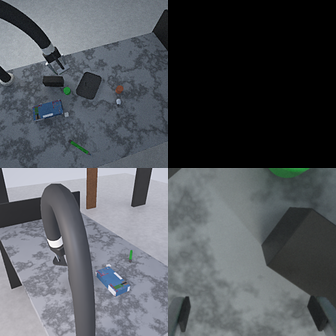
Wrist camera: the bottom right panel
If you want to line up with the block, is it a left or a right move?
Easy: right.
